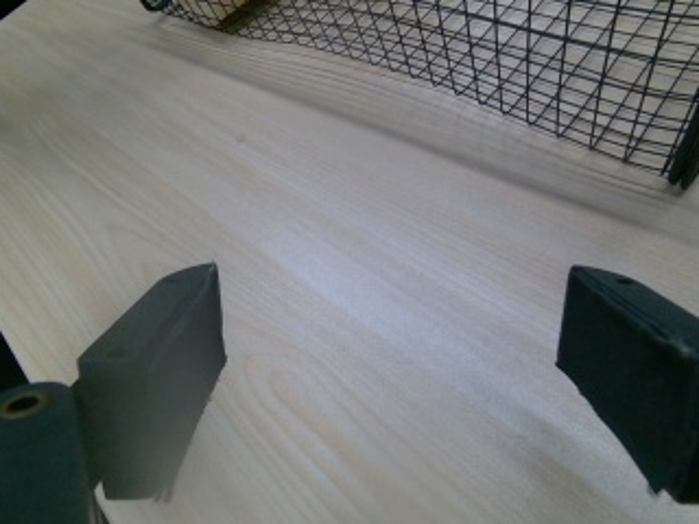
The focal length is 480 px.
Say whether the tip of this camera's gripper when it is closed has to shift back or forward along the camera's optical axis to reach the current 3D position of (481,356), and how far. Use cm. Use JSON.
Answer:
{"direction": "forward", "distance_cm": 4.3}

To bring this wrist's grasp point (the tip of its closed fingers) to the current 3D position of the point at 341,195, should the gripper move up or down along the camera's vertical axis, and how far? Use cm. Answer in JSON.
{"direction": "up", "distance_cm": 3.6}

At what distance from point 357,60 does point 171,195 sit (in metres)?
0.124

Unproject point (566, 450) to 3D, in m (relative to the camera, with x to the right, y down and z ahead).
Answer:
(0.062, 0.054, 0.135)

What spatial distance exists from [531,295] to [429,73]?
13.0 cm

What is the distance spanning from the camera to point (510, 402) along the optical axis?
14.6 centimetres

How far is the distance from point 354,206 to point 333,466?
4.13 inches

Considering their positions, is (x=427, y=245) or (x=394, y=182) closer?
(x=427, y=245)

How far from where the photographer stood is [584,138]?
188 millimetres

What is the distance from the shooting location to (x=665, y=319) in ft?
0.236

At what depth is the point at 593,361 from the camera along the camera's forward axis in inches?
3.48

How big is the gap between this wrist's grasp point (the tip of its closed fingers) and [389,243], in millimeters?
79

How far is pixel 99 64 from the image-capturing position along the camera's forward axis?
1.165ft

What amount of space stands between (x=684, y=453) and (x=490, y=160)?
0.147m

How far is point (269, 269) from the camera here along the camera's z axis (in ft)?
0.663

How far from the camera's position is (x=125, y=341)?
7.0 centimetres

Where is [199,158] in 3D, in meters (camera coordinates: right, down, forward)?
(-0.081, -0.056, 0.257)

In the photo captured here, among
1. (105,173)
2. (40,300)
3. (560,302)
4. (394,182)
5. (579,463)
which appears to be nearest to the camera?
(579,463)

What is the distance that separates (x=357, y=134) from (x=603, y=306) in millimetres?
167

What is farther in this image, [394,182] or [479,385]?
[394,182]

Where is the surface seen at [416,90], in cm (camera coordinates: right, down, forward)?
(3.3, -8.4, 23.2)

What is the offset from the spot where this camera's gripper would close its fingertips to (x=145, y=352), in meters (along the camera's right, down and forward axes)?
(-0.038, 0.006, -0.045)

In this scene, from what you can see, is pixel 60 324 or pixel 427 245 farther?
pixel 60 324

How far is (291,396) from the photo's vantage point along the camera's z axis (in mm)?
169

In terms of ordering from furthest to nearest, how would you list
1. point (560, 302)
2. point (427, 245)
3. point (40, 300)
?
point (40, 300) → point (427, 245) → point (560, 302)

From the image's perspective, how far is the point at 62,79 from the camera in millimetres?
361

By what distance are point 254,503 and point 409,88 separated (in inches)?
7.59
